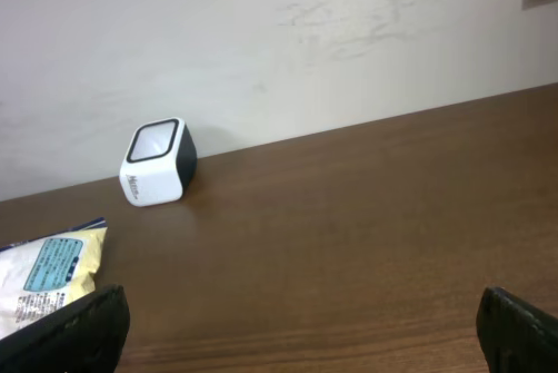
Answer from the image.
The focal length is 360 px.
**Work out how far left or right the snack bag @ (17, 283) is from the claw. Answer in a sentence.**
Measured sideways from the fingers, the position of the snack bag @ (17, 283) is 261 mm to the left.

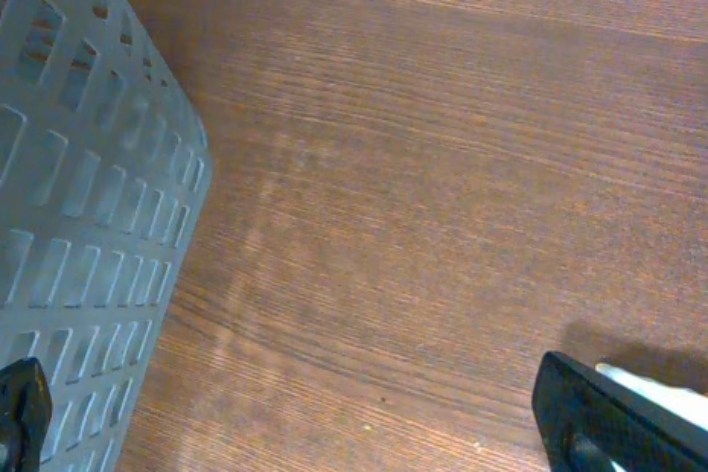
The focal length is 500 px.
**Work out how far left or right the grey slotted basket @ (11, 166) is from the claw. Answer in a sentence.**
Measured sideways from the fingers, the position of the grey slotted basket @ (11, 166) is 92 mm to the left.

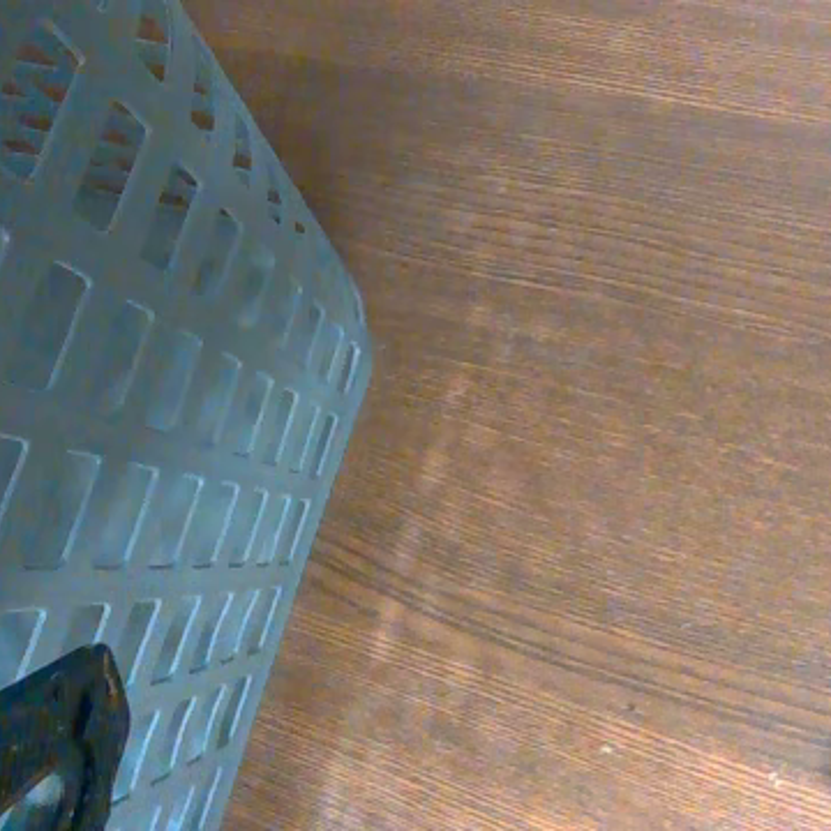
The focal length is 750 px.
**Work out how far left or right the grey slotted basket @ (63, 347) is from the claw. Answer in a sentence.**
Measured sideways from the fingers, the position of the grey slotted basket @ (63, 347) is 92 mm to the left.

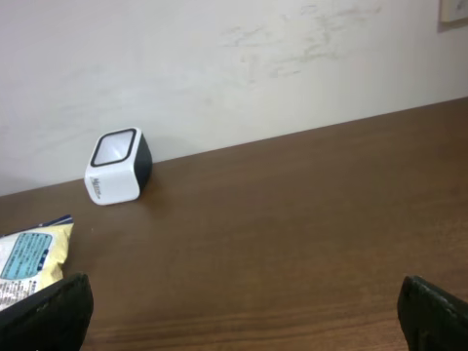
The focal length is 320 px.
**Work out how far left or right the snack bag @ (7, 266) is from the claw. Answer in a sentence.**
Measured sideways from the fingers, the position of the snack bag @ (7, 266) is 252 mm to the left.

